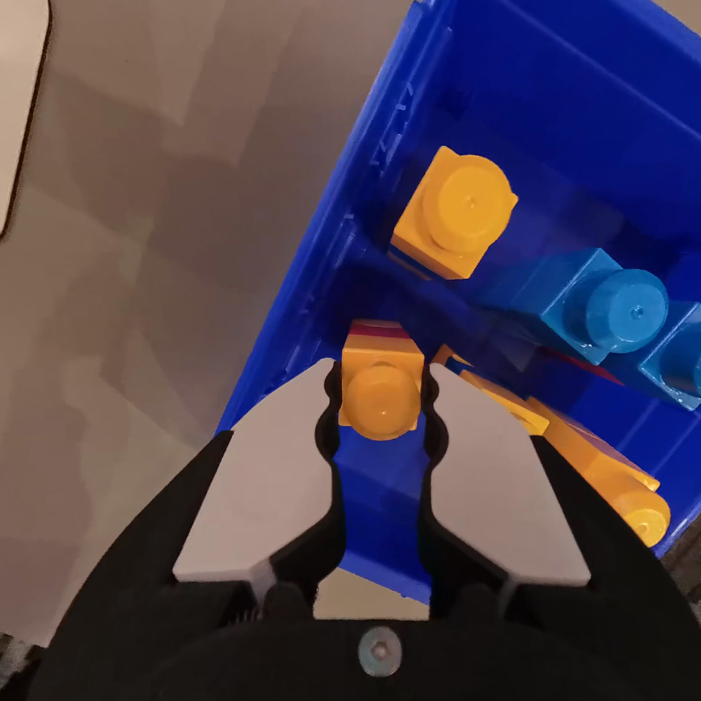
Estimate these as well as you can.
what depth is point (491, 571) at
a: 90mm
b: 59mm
b
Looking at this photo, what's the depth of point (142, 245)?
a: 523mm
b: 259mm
b
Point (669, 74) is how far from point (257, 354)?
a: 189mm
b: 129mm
a
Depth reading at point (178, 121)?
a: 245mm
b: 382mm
a
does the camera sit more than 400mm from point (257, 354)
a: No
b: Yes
a
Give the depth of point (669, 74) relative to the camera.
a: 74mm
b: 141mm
b
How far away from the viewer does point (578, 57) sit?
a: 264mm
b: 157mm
b
